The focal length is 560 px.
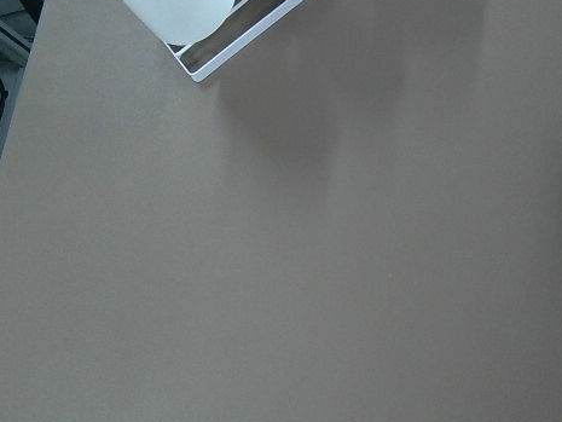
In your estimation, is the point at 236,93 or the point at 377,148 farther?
the point at 236,93

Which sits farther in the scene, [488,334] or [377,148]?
[377,148]

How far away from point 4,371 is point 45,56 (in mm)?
280

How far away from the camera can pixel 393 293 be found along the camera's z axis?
41.5cm

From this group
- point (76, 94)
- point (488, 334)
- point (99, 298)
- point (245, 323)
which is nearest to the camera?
point (488, 334)

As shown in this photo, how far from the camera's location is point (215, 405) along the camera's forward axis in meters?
0.42

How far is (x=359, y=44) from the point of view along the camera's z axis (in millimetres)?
460

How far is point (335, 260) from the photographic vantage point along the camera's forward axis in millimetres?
428

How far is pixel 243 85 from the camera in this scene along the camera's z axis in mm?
474

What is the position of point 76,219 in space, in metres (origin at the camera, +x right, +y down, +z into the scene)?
(-0.173, 0.007, 0.480)

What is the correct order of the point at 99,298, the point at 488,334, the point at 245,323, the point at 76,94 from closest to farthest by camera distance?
1. the point at 488,334
2. the point at 245,323
3. the point at 99,298
4. the point at 76,94

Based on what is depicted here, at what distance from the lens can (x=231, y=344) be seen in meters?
0.43

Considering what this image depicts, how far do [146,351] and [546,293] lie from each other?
302 mm

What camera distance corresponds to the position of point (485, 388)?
0.39m

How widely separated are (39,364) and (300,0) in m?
0.37

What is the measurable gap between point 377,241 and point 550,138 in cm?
14.8

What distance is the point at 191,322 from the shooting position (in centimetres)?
44.2

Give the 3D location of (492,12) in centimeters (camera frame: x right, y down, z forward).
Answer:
(16.7, -15.6, 44.2)

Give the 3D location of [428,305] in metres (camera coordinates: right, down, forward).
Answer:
(0.108, 0.069, 0.408)

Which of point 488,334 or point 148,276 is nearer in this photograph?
point 488,334

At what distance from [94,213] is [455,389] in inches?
12.50

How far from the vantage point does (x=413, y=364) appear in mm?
402

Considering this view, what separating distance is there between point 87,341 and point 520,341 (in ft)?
1.08
